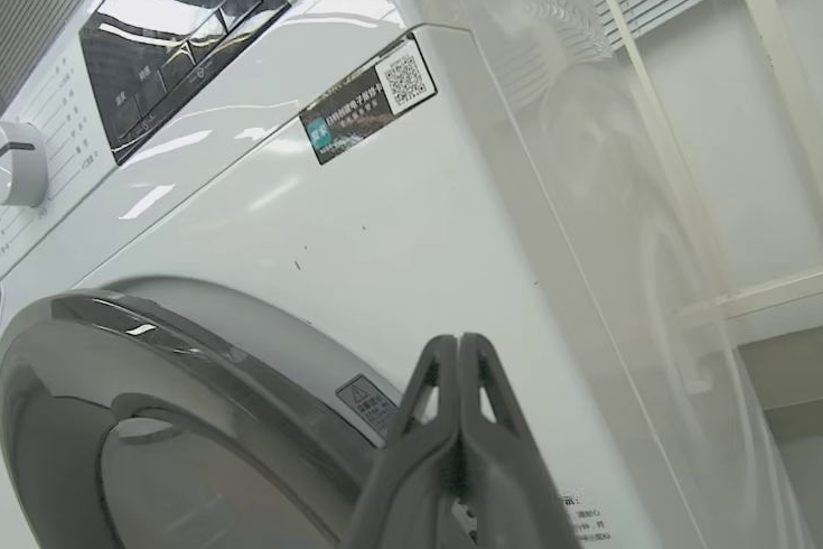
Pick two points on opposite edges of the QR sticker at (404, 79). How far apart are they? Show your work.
True size ≈ 2.0 cm
Endpoints: (393, 53), (415, 103)
Apparent size = sqrt((415 - 393)^2 + (103 - 53)^2) = 55 px
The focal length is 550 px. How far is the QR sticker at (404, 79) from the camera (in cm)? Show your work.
Distance = focal length * true size / apparent size = 550 * 2.0 / 55 = 20.0 cm
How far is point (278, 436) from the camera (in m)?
0.24
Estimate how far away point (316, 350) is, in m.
0.25
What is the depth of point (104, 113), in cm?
29.1
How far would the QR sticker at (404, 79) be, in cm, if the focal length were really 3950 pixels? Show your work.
Distance = focal length * true size / apparent size = 3950 * 2.0 / 55 = 143.6 cm
